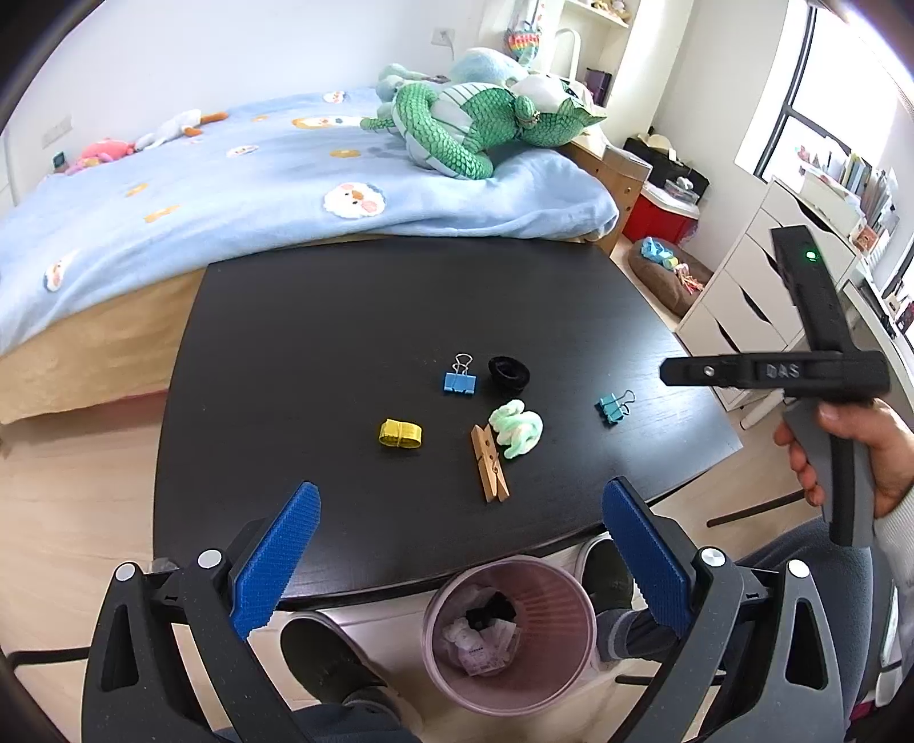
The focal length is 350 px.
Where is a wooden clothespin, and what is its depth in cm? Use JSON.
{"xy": [488, 464], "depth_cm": 24.8}
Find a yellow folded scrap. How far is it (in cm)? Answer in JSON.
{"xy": [401, 434], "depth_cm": 24.6}
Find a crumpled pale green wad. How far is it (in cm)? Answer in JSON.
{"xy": [517, 428], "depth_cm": 25.1}
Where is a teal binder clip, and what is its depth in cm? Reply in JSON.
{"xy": [611, 405], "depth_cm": 30.9}
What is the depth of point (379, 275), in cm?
37.6
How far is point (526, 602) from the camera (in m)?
0.486
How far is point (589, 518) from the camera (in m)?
0.247
